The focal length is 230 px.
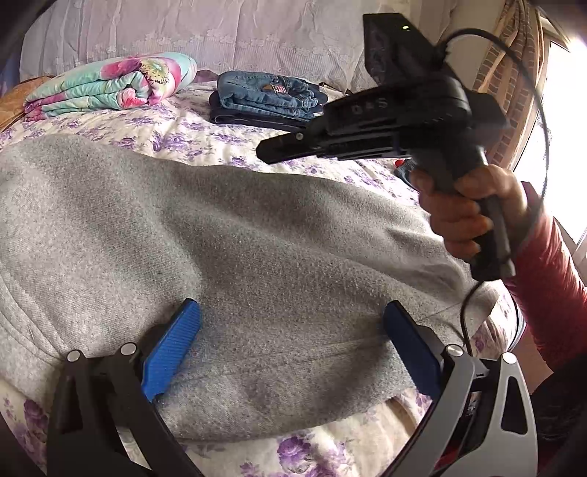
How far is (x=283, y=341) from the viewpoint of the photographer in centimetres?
10.1

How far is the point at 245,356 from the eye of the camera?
0.09 m

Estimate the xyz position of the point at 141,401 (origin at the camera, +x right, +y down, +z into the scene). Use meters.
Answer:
(-0.042, 0.044, 0.040)

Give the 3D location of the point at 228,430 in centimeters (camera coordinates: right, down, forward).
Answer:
(-2.6, 7.8, 6.5)

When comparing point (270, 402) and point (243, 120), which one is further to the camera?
point (243, 120)

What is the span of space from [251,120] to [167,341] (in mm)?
447

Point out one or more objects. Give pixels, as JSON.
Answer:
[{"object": "rolled floral quilt", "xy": [109, 84]}]

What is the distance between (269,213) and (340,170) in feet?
0.75

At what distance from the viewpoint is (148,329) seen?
81 millimetres

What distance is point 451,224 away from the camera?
120 millimetres

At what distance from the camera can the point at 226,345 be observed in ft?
0.31

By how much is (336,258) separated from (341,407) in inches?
3.43

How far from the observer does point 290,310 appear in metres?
0.11

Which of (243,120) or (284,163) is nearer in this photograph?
(284,163)

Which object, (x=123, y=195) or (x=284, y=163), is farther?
(x=284, y=163)

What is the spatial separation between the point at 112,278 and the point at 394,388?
155mm

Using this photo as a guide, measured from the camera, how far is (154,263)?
0.331 ft

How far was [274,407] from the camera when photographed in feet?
0.26
